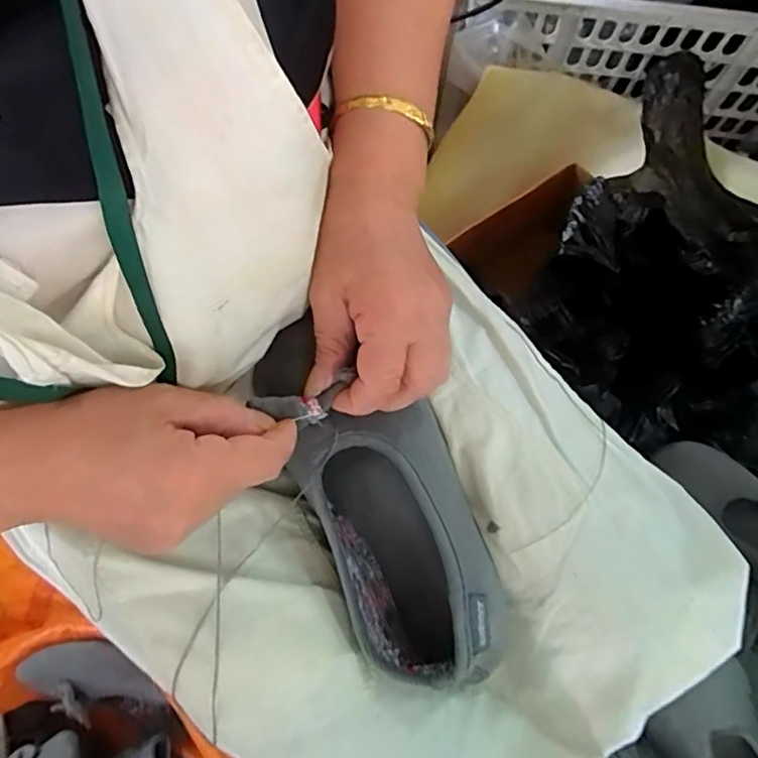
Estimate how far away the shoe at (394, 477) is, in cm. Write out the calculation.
Edge pixels: (301, 318), (467, 685)
Physical size parallel to the image plane ~ 24.0 cm
Apparent size = sqrt((467 - 301)**2 + (685 - 318)**2) = 403 px
Focal length ~ 570 px
Distance from the camera = focal length * physical size / apparent size = 570 * 24.0 / 403 = 33.9 cm
